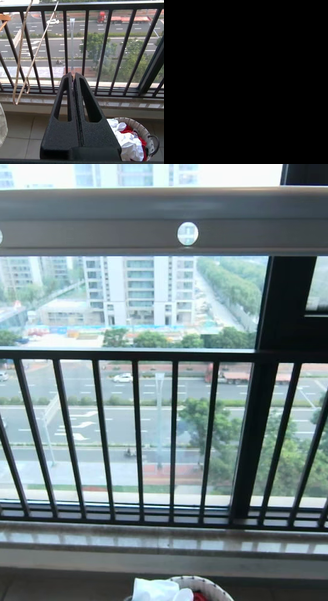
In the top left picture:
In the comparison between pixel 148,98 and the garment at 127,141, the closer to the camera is the garment at 127,141.
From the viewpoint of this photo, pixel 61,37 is 95.1 centimetres away.
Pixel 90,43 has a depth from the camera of 99.1 centimetres.
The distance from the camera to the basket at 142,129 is 114.7 centimetres.
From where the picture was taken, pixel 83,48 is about 100.9 centimetres away.
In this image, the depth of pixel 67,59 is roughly 106.6 centimetres.
